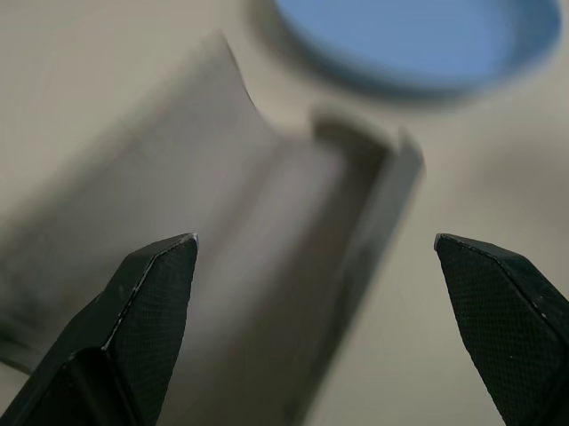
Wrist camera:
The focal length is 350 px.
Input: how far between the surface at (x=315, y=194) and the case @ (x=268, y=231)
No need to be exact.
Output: 3 cm.
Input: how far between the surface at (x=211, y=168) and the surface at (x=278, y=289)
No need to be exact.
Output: 7 cm.
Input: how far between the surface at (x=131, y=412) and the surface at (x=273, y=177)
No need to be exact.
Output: 12 cm.
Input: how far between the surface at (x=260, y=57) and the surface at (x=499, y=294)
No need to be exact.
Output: 18 cm.
